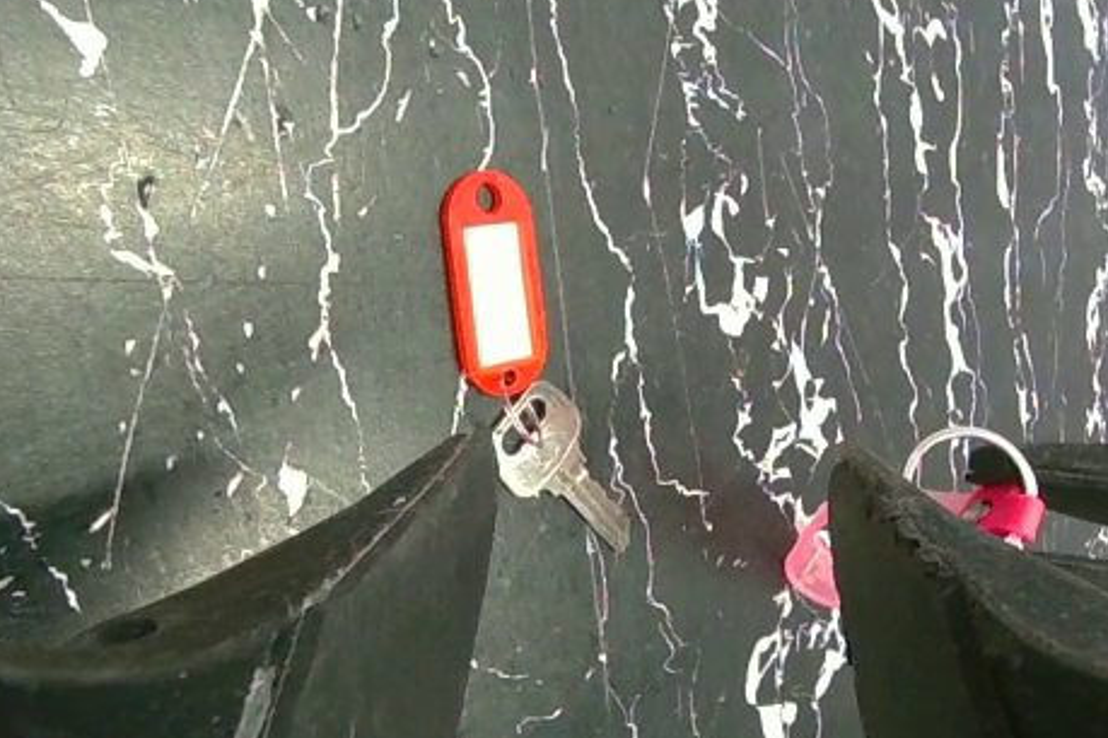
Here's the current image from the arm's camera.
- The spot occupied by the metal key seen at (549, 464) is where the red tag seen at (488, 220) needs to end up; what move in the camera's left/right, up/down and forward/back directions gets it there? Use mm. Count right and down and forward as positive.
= [+11, +54, +16]
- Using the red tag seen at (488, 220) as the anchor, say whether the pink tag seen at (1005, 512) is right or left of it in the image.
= right
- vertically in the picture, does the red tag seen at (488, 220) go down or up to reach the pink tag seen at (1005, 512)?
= down
